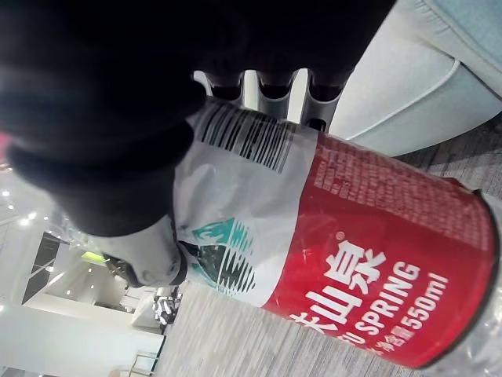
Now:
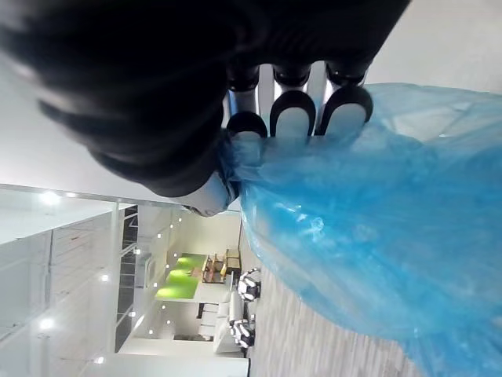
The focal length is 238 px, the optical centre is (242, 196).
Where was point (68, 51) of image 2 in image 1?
on the gripper
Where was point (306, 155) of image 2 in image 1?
out of view
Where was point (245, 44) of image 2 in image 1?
on the gripper
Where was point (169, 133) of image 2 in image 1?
on the gripper
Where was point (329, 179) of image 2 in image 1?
out of view
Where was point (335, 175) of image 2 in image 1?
out of view
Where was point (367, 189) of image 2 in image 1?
out of view
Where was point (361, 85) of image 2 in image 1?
on the gripper
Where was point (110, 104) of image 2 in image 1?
on the gripper
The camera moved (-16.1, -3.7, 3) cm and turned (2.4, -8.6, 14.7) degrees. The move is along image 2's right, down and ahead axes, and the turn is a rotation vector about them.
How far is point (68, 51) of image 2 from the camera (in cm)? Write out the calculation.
Match in image 1: it moves with the camera, so can't triangulate
Depth by eye ≈ 3.4 cm
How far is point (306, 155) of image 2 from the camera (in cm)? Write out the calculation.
Match in image 1: out of view, so can't triangulate
Depth by eye ≈ 8.5 cm
